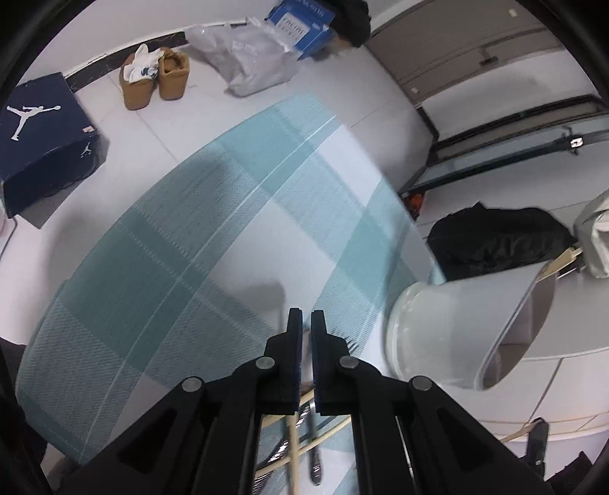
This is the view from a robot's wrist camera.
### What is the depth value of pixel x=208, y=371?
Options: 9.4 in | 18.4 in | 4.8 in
4.8 in

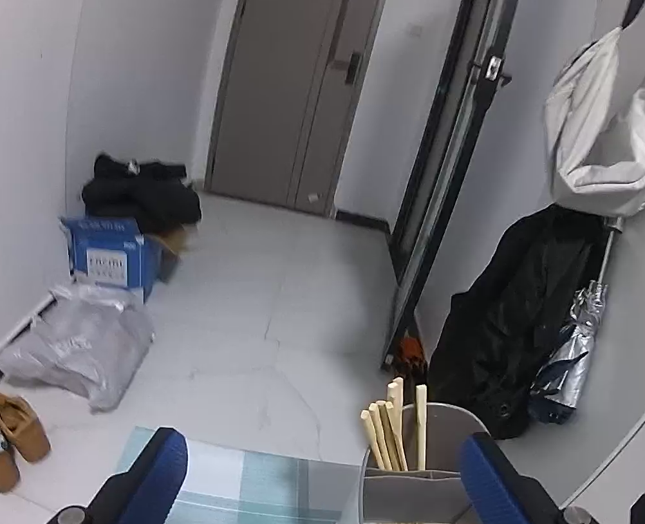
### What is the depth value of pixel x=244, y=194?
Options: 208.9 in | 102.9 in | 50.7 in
102.9 in

